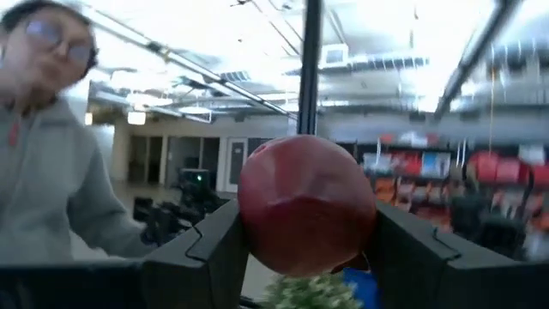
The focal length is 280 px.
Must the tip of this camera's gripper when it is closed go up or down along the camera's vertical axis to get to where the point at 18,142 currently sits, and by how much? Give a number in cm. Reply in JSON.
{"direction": "up", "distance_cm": 4.0}

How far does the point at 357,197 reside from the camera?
0.083m

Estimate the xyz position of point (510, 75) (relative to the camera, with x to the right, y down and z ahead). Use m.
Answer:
(2.777, -0.954, 3.230)

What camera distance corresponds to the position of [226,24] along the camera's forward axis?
10.683 feet

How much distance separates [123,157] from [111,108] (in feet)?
2.769

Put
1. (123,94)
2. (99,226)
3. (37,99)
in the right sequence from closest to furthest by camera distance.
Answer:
(37,99)
(99,226)
(123,94)

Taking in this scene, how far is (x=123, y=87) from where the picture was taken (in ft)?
15.050

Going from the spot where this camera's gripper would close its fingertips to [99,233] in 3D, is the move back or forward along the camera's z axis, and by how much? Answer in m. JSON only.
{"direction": "forward", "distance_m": 0.464}

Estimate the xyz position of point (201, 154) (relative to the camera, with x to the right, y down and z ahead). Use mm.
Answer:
(-1249, -16, 4628)

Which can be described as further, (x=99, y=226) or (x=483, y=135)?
(x=483, y=135)

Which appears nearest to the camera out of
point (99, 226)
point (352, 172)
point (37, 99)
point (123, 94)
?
point (352, 172)

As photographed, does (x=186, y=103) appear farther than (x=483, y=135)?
Yes

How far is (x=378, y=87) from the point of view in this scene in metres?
4.078

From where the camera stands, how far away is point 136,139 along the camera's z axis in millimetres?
4646

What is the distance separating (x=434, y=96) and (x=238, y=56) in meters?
2.930

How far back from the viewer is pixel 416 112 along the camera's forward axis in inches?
163.73

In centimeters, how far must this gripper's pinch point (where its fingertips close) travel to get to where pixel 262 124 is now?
453.9

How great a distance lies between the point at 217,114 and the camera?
4.657 meters

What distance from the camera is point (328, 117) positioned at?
4.439 m

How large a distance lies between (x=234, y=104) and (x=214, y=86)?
0.448m

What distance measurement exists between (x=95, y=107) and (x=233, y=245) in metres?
5.434

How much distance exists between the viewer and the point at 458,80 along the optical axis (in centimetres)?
345.2

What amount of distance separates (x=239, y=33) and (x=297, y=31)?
70.6 cm

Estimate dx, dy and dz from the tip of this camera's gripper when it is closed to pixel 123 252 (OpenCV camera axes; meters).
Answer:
(-0.325, 0.182, 0.459)

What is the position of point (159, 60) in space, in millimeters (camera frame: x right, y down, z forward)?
(-1611, -1326, 3825)

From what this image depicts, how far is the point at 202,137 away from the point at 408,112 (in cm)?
331.2

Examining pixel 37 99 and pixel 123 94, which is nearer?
pixel 37 99
